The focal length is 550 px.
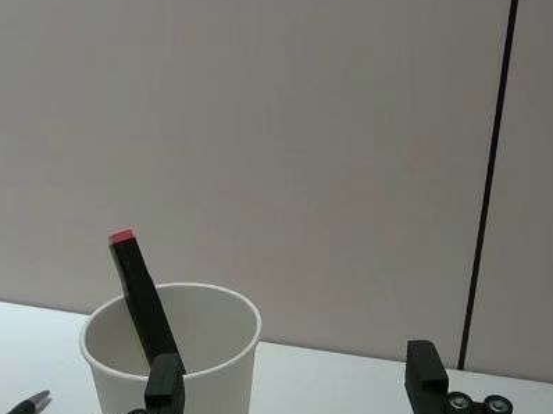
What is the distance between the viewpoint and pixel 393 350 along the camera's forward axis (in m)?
0.431

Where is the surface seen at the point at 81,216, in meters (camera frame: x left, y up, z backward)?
(0.163, -0.008, -0.459)

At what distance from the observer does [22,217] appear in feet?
1.554

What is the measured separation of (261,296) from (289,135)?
5.38 inches

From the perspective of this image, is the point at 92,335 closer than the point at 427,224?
Yes

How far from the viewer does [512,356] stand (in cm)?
40.9

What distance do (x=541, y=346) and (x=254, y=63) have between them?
0.292 meters

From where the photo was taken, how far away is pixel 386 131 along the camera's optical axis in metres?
0.371

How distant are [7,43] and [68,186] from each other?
0.390 feet

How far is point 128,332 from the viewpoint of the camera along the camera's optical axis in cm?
29.6

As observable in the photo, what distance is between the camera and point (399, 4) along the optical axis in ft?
1.115

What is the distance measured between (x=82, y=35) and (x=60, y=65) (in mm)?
32

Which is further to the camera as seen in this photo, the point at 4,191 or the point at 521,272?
the point at 4,191

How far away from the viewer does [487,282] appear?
39.3 centimetres

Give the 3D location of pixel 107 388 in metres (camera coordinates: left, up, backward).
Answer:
(0.075, -0.081, -0.244)

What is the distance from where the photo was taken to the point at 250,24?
0.367m

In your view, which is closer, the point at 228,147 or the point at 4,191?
the point at 228,147
